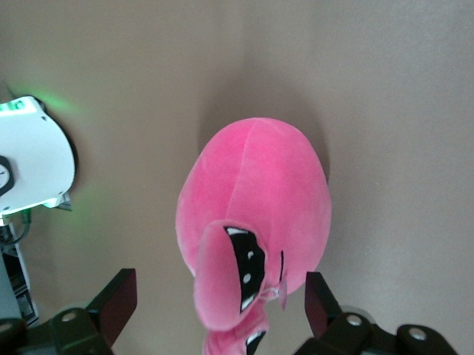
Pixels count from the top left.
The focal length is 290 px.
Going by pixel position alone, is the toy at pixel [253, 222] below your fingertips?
no
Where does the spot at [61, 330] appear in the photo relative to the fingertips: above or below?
below
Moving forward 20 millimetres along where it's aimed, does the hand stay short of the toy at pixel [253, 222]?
yes
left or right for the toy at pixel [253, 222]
right
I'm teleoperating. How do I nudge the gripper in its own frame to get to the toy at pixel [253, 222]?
right 20 millimetres, up 29 millimetres, forward 38 millimetres
